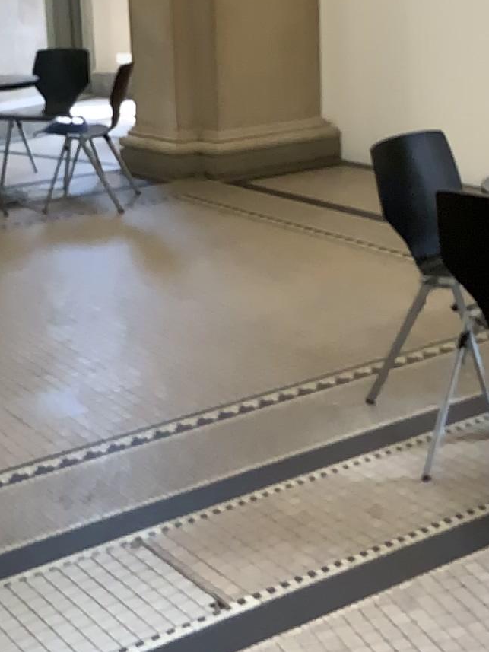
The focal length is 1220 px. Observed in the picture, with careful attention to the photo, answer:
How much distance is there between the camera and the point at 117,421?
386cm

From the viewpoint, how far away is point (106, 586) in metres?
2.91

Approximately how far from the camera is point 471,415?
3790 millimetres

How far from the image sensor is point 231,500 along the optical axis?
332 cm

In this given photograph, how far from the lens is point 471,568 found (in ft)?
9.68

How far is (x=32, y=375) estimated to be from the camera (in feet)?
14.0

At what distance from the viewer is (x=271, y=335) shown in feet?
15.0
